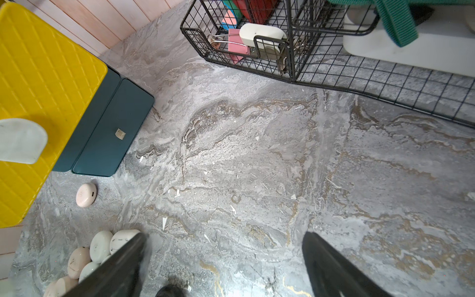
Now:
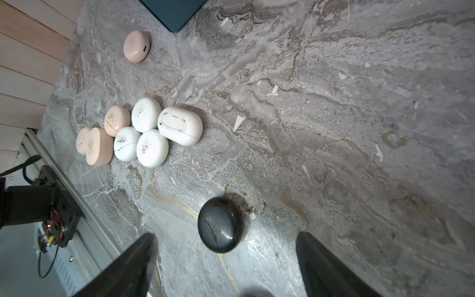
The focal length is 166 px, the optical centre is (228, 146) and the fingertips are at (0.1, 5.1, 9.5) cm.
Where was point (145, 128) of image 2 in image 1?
[101, 258]
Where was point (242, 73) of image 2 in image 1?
[158, 188]
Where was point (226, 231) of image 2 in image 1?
out of view
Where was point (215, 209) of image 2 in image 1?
out of view
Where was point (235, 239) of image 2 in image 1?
out of view
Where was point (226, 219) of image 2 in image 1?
out of view
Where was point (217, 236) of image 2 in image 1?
out of view
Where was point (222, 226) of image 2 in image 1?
out of view
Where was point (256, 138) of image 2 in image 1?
[176, 228]
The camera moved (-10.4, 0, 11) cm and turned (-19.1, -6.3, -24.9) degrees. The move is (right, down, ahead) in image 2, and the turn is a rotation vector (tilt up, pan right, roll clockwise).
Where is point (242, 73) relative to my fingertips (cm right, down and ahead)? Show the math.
Match in image 1: (158, 188)
Lens distortion: small
With the camera's turn undone = (158, 188) rotated by (19.1, 6.3, 24.9) degrees = (179, 105)
Parallax in x = 179 - 242 = -63 px
Pixels from centre = 179 - 228 = -49 px
Depth = (focal length * move right - pixels from centre * move ahead) / parallax = (166 * (-10.4) - (-49) * 11) / (-63) = (-1726.4 - (-539)) / (-63) = -1187.4 / (-63) = 18.8 cm
Right of the camera: about 1.7 cm
Down from the camera: about -7.7 cm
Offset = (right, down, depth) - fingertips = (1.7, -7.7, 18.8) - (0.1, 5.1, 9.5) = (1.6, -12.8, 9.3) cm
Between the fingers? no
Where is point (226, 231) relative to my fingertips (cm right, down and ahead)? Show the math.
Match in image 1: out of view, so can't triangulate
Estimated depth: about 15.6 cm
Right of the camera: about -0.1 cm
Down from the camera: about 7.5 cm
Offset = (right, down, depth) - fingertips = (-0.1, 7.5, 15.6) - (0.1, 5.1, 9.5) = (-0.2, 2.4, 6.1) cm
Between the fingers? no
